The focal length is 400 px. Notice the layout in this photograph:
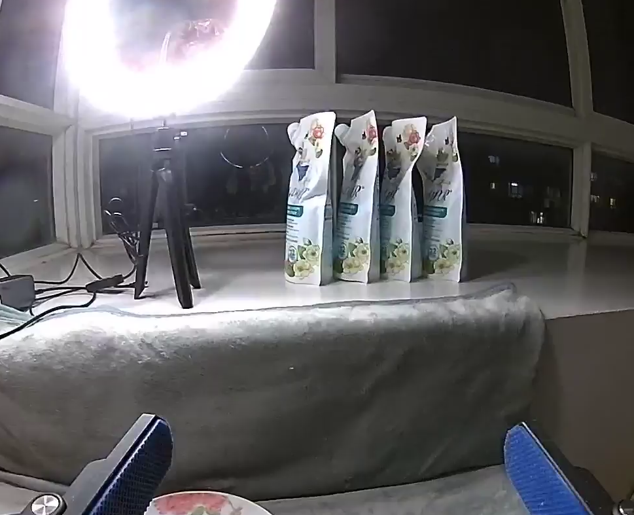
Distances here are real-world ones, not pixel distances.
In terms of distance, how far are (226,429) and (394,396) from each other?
0.541 ft

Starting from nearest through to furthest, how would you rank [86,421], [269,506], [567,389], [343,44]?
[86,421] < [269,506] < [567,389] < [343,44]

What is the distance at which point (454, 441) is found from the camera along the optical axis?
1.245ft

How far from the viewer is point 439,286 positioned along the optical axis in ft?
1.66

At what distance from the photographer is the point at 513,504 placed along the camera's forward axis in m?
0.32

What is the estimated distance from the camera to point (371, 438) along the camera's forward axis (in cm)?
37.2

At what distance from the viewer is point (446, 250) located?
21.14 inches

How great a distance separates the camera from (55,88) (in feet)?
2.97

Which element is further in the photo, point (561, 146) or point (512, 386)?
point (561, 146)

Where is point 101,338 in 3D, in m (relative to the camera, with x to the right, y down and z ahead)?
(-0.204, 0.070, 0.333)

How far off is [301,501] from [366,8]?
1.22 meters

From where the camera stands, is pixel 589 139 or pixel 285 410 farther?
pixel 589 139

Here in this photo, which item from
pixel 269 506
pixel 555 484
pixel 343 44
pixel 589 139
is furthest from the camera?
pixel 589 139

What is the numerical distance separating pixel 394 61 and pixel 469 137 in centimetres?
32.8

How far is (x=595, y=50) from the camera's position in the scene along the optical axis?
1087 mm

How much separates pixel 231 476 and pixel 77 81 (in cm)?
48.8

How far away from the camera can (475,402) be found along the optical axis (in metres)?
0.38

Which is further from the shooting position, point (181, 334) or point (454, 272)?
point (454, 272)

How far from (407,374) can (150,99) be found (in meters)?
0.41

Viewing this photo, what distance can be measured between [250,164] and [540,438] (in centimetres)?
111.2

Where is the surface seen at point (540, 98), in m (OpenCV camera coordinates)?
(0.742, -0.565, 1.145)

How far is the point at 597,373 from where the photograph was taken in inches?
16.02

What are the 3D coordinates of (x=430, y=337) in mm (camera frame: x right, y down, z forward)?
(107, 74, 363)
